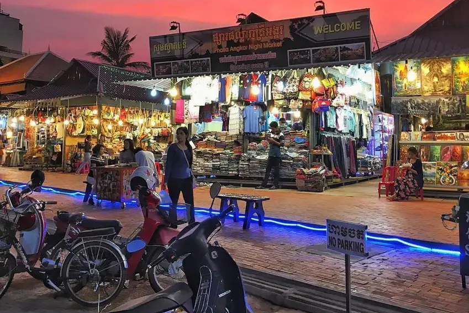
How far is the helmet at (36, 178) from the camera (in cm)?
577.0
